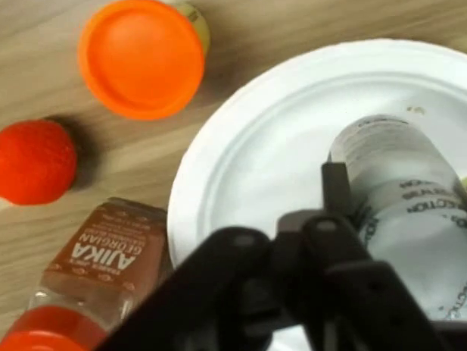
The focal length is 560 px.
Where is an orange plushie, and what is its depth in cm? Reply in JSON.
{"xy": [24, 162], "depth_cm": 26.2}
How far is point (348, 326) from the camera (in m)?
0.089
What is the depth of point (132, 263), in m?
0.263
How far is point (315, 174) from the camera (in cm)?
30.2
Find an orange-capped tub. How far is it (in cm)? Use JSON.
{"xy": [143, 57], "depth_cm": 23.1}
